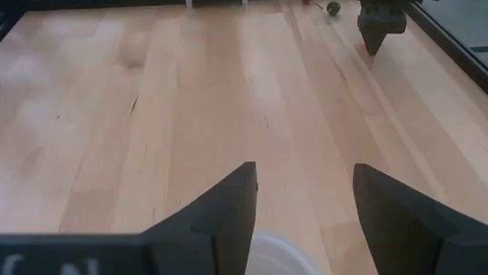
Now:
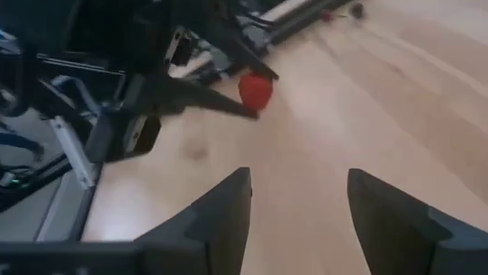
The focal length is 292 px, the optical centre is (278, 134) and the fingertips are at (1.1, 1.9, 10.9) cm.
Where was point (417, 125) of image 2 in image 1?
[338, 127]
